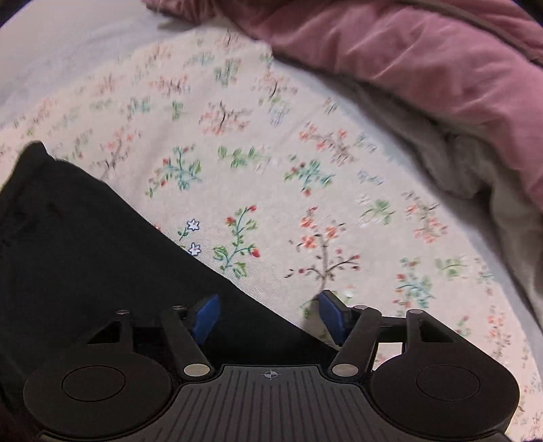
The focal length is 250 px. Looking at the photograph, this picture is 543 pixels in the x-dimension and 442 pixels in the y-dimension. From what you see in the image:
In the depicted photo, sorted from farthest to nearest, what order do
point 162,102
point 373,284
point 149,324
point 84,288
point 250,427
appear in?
1. point 162,102
2. point 373,284
3. point 84,288
4. point 149,324
5. point 250,427

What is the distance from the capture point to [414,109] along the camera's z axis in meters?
0.21

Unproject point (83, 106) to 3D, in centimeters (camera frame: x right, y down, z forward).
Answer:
(-23.5, -16.0, 21.6)

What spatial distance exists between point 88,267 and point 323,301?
0.503ft

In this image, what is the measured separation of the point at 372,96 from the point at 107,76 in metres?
0.35

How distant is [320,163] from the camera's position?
0.21 meters

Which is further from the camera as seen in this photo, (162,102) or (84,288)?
(162,102)

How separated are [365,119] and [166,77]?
241 mm

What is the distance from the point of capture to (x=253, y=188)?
19.1 cm

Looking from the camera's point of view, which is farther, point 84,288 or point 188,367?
point 84,288

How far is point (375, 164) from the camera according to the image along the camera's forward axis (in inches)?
8.86

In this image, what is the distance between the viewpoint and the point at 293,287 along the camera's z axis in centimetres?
16.3

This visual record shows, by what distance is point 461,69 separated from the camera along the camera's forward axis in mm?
137

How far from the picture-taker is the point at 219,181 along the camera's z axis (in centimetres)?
19.0

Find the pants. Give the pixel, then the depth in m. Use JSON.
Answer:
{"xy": [85, 255], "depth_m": 0.141}

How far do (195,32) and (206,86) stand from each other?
0.624 ft

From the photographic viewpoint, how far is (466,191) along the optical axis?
214 mm

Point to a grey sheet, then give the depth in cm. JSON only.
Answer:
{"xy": [457, 153], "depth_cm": 20.0}

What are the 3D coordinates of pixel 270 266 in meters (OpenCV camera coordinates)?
(-0.002, 0.020, 0.167)
